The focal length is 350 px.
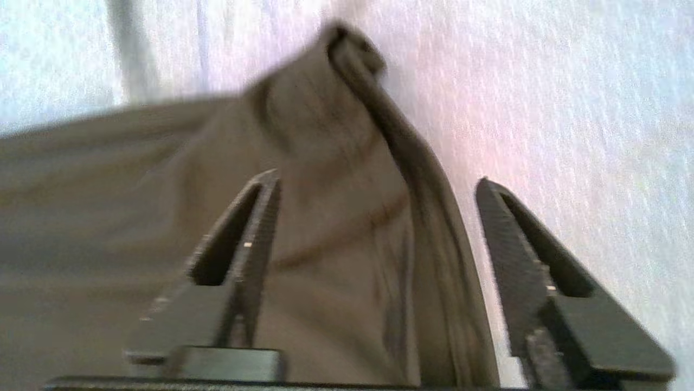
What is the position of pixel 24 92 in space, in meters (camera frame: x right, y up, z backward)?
(-0.198, 0.064, -0.213)

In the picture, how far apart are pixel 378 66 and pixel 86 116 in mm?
172

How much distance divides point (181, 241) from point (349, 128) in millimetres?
103

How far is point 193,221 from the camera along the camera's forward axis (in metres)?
0.176

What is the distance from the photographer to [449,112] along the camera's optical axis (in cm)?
16.3

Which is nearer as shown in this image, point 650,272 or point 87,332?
point 650,272

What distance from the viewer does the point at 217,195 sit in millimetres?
174

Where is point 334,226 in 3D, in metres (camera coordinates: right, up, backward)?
(-0.006, -0.014, -0.160)

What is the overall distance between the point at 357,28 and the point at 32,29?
0.656 ft

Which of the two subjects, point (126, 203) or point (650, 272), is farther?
point (126, 203)

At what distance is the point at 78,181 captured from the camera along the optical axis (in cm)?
18.7

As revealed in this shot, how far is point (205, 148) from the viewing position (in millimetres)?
171

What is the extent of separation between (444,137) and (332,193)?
5.8 centimetres

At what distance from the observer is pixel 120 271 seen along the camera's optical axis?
18.6 cm

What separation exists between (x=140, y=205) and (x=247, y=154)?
65mm

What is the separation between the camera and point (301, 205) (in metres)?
0.164

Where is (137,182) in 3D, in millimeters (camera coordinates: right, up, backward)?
(-110, 7, -182)

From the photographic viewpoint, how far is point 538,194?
153 millimetres

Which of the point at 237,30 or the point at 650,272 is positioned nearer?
the point at 650,272

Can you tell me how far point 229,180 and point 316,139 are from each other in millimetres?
49

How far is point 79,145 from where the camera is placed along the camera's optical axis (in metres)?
0.184
